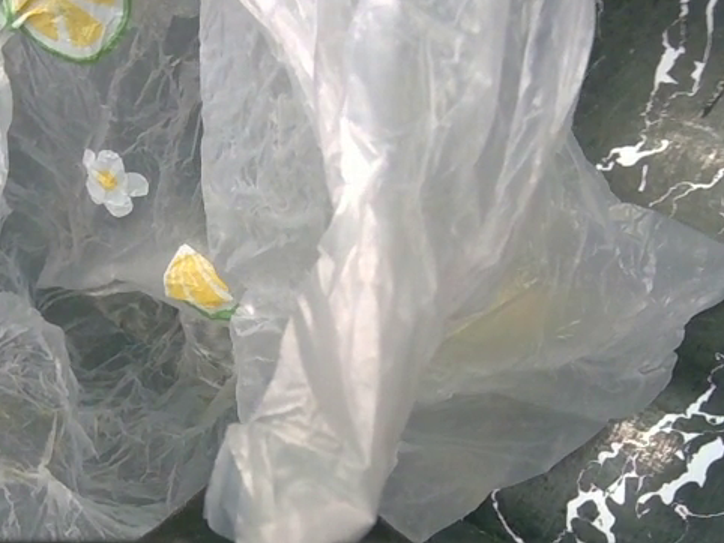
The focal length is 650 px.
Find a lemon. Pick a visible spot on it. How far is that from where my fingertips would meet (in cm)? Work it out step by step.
Where the fingertips would meet: pixel (278, 429), depth ≈ 14.9 cm
Lemon: pixel (71, 12), depth ≈ 27.1 cm
Forward = object depth - fingertip depth = 27.1 - 14.9 = 12.2 cm
Right of the fingertips ≈ -8.8 cm
Down from the fingertips ≈ -15.9 cm
Distance = √(forward² + right² + down²) = √(12.2² + (-8.8)² + (-15.9)²) = 21.9 cm
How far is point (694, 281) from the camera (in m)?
0.272
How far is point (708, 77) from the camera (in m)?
0.273
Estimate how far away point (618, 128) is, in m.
0.294
